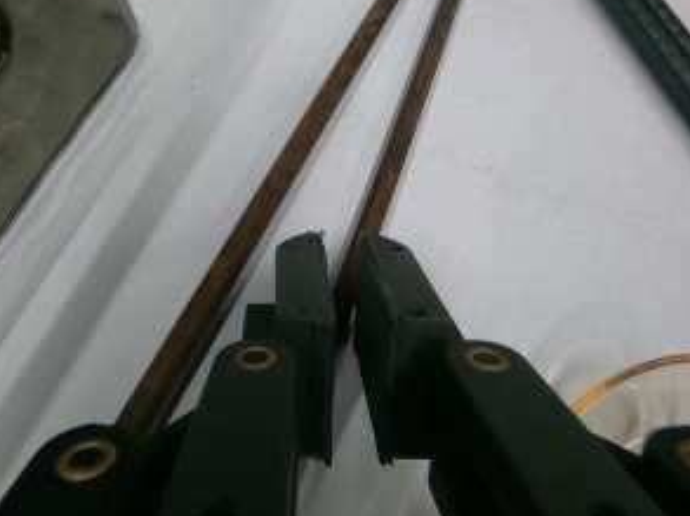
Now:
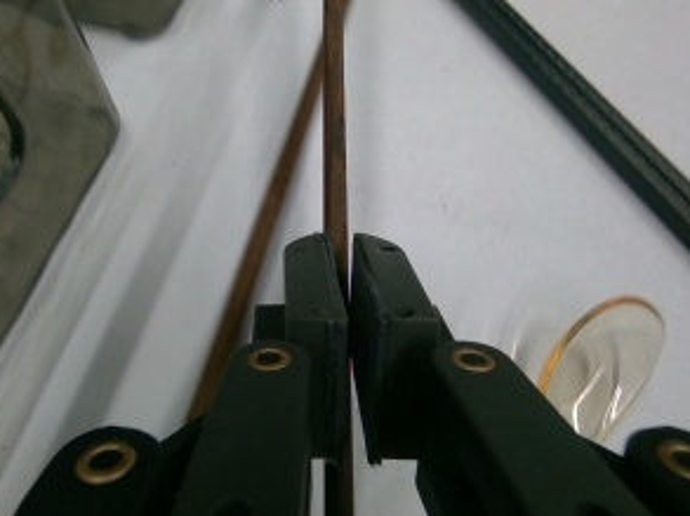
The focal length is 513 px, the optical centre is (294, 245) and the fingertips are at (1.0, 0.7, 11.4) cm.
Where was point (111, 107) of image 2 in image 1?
[128, 14]
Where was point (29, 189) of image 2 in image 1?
[24, 93]
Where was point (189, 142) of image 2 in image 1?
[211, 64]
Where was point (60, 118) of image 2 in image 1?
[63, 18]
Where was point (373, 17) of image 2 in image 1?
out of view
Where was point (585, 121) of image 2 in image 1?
[678, 83]
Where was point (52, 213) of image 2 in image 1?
[53, 125]
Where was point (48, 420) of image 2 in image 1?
[22, 345]
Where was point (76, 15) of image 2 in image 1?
out of view
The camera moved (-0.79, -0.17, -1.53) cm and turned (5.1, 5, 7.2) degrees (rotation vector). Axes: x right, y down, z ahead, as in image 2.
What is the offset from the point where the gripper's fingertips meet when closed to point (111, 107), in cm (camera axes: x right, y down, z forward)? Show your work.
In image 1: (128, 14)
Lens distortion: small
With the camera's turn undone = (128, 14) rotated by (-5.1, -5, -7.2) degrees = (58, 85)
Parallax in x = 58 − 111 = -53 px
Pixels from centre = 58 − 294 = -236 px
Depth = (focal length × move right − pixels from centre × move ahead) ÷ parallax = (513 × (-0.79) − (-236) × (-1.53)) ÷ (-53) = (-405.27 − 361.08) ÷ (-53) = -766.35 ÷ (-53) = 14.5 cm
Right of the camera = (x − centre x) × depth ÷ focal length = (111 − 294) × 14.5 ÷ 513 = -5.2 cm
Down from the camera = (y − centre y) × depth ÷ focal length = (107 − 245) × 14.5 ÷ 513 = -3.9 cm
From the fingertips = (right, down, depth) − fingertips = (-5.2, -3.9, 14.5) − (1.0, 0.7, 11.4) = (-6.2, -4.6, 3.1) cm
If I closed now, would that point be between the fingertips? no
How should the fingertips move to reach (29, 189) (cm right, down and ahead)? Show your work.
In image 1: (24, 93)
Lens distortion: small
With the camera's turn undone = (24, 93) rotated by (-5.1, -5, -7.2) degrees = (-45, 173)
Parallax in x = -45 − 29 = -74 px
Pixels from centre = -45 − 294 = -339 px
Depth = (focal length × move right − pixels from centre × move ahead) ÷ parallax = (513 × (-0.79) − (-339) × (-1.53)) ÷ (-74) = (-405.27 − 518.67) ÷ (-74) = -923.94 ÷ (-74) = 12.5 cm
Right of the camera = (x − centre x) × depth ÷ focal length = (29 − 294) × 12.5 ÷ 513 = -6.5 cm
Down from the camera = (y − centre y) × depth ÷ focal length = (189 − 245) × 12.5 ÷ 513 = -1.4 cm
From the fingertips = (right, down, depth) − fingertips = (-6.5, -1.4, 12.5) − (1.0, 0.7, 11.4) = (-7.5, -2.1, 1.1) cm
If I closed now, would that point be between the fingertips? no
